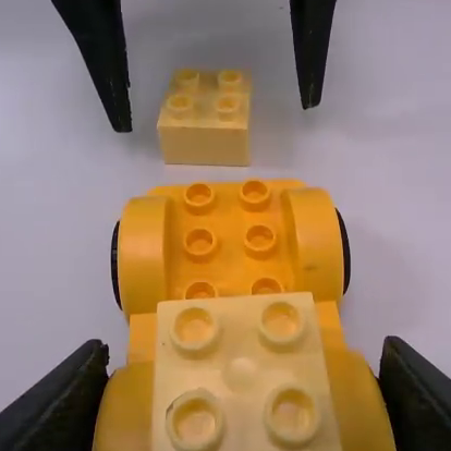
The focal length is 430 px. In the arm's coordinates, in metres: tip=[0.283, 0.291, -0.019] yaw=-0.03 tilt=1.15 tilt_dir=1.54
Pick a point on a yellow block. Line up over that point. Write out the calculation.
Yellow block: at (254, 236)
Spot straight below the gripper: (247, 365)
Offset right in the image ≈ 0.002 m
Offset up in the image ≈ 0.036 m
Image right, in the arm's axes = (cos(yaw), sin(yaw)) = (cos(-0.03), sin(-0.03)) = (1.000, -0.030)
Image up, in the arm's axes = (-sin(yaw), cos(yaw)) = (0.030, 1.000)
Move = offset right * image right + offset up * image up = 0.002 * (1.000, -0.030) + 0.036 * (0.030, 1.000) = (0.003, 0.036) m
Goal = tip + move = (0.283, 0.291) + (0.003, 0.036) = (0.286, 0.327) m
Distance to move = sqrt(0.003^2 + 0.036^2) = 0.036 m
Lined up to begin with (within 0.02 m)? 0.036 >= 0.02, so no
